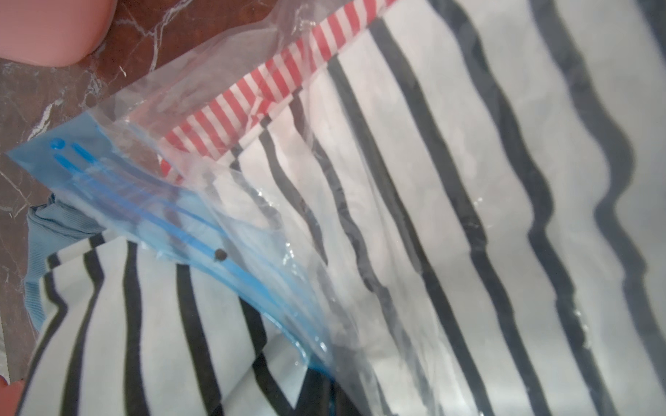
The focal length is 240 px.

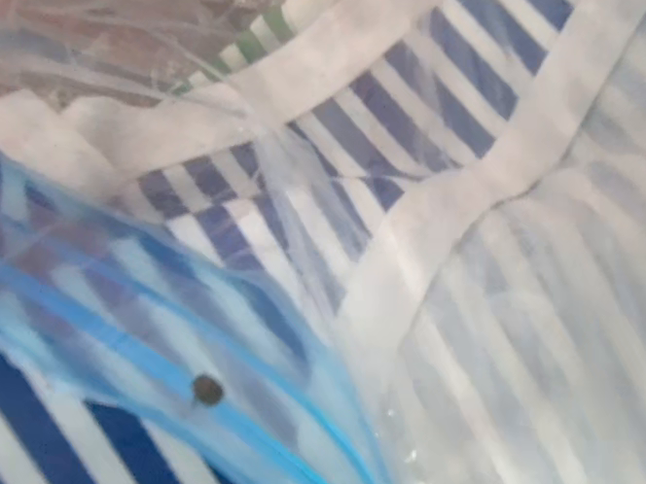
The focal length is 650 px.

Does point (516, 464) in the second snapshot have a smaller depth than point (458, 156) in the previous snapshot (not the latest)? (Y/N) N
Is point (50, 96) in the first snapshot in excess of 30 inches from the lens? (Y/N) N
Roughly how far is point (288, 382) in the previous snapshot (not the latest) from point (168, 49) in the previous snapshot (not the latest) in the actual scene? 9.2 inches
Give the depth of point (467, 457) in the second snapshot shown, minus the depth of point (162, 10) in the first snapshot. -1.8 inches
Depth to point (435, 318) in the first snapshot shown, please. 4.3 inches
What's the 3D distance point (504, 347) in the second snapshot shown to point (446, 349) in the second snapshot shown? 0.5 inches
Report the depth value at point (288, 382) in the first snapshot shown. 3.8 inches
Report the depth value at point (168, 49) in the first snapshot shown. 7.5 inches
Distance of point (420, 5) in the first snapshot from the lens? 3.1 inches
